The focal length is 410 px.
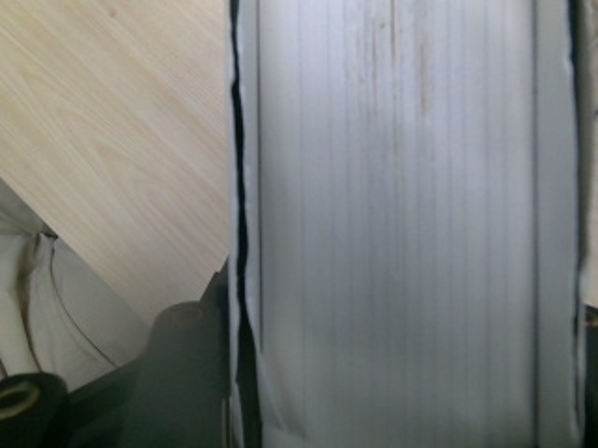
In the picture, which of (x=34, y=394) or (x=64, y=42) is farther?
(x=64, y=42)

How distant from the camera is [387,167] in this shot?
6.1cm

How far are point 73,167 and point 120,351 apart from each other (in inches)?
6.26

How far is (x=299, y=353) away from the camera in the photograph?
0.065m

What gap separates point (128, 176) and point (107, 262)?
0.066m

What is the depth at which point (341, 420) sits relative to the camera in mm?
65

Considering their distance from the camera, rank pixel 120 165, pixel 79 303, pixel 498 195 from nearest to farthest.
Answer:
pixel 498 195 → pixel 120 165 → pixel 79 303

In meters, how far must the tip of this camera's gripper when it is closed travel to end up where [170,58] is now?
0.250

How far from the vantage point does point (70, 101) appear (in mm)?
312

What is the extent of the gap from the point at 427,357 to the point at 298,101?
4.5 cm

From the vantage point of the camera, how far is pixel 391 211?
0.202 feet

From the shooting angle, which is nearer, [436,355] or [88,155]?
[436,355]

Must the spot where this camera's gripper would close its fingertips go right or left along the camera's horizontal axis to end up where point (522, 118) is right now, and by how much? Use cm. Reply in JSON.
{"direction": "right", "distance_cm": 1.8}

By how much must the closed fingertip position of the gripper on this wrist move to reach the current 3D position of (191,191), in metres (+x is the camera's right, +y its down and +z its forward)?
(-0.092, -0.030, 0.188)

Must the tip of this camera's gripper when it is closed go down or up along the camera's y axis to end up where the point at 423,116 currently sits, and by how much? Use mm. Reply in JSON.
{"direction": "up", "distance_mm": 23}

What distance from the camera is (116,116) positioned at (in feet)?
1.006

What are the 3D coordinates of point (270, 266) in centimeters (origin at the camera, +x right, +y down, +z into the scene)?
(-0.5, 0.7, 6.6)

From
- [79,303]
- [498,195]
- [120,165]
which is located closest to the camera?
[498,195]

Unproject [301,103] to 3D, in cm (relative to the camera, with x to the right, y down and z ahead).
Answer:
(0.1, -1.9, 6.3)

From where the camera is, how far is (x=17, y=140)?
1.048 feet

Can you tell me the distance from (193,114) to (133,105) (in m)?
0.046

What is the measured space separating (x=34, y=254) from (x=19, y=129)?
0.161 metres

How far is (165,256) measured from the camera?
0.997 ft

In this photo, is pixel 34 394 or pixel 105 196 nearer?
pixel 34 394

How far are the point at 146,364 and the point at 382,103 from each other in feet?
0.179

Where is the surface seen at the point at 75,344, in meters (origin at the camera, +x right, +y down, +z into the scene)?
(-0.192, 0.104, 0.360)

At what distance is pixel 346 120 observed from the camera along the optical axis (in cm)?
6.2
